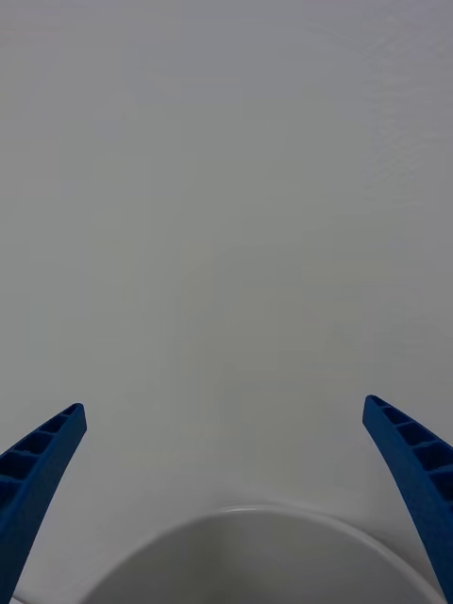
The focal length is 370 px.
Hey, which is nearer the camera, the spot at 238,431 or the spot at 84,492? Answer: the spot at 238,431
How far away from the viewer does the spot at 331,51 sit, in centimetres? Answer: 19.3 centimetres
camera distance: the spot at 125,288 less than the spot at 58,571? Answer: yes
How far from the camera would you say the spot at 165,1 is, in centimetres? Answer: 22.7 centimetres
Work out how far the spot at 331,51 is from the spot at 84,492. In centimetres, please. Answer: 38.9 centimetres
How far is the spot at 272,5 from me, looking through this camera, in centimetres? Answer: 20.1 centimetres
